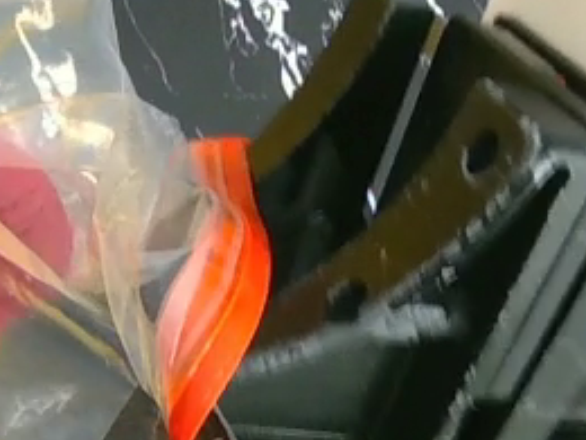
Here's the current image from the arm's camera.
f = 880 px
**what's the real distance the zipper near [226, 271] to the surface at [321, 39]**
Approximately 38.6 centimeters.

**Depth estimate for the zipper near [226, 271], please.**
It's about 13.6 centimeters away.

**For this image, is the camera closer to the surface at [305, 386] or not, when compared with the surface at [249, 59]?**
Yes.

